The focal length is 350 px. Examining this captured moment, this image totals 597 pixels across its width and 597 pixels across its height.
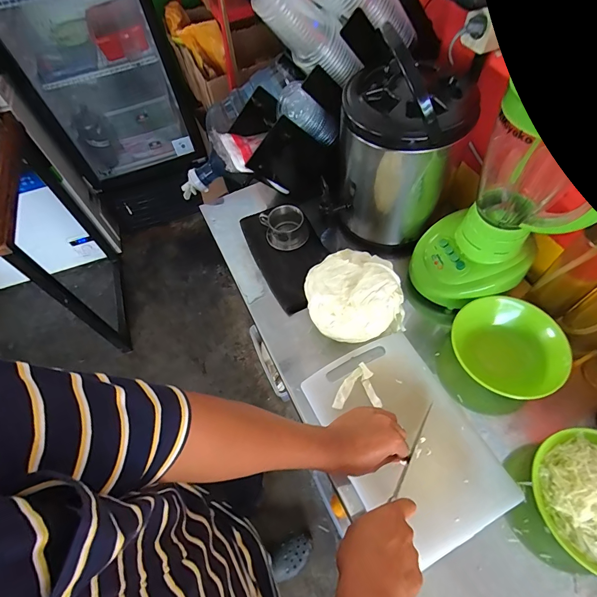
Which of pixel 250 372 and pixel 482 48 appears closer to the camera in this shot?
pixel 482 48

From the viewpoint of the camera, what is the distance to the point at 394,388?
58.9cm

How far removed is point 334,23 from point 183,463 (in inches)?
26.65

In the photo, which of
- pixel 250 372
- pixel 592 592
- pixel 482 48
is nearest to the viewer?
pixel 592 592

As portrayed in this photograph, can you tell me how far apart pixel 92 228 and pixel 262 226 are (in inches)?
45.97

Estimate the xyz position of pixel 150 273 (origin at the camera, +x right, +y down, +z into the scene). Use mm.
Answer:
(-702, -118, 1672)

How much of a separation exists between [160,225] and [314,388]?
1520mm

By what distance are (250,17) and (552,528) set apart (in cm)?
133.4

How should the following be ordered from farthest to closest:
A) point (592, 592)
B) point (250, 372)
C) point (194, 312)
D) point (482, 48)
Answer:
point (194, 312) > point (250, 372) > point (482, 48) > point (592, 592)

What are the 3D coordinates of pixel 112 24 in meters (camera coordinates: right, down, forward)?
(-0.803, -1.182, 1.520)

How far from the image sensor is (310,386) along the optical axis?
0.60 meters

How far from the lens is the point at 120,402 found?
11.01 inches

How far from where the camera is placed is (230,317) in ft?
5.15

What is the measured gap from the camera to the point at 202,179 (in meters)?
1.03

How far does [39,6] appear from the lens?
116.5cm

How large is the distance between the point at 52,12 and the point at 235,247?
1229 mm

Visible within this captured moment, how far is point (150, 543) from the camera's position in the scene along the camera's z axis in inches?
11.03

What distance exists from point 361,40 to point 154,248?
54.11 inches

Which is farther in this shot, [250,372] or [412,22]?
[250,372]

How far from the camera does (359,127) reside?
0.58 metres

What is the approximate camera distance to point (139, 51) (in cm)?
139.4

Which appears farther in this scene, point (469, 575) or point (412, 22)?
point (412, 22)

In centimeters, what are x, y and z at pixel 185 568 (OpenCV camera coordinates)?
(-9.7, 23.2, 30.3)
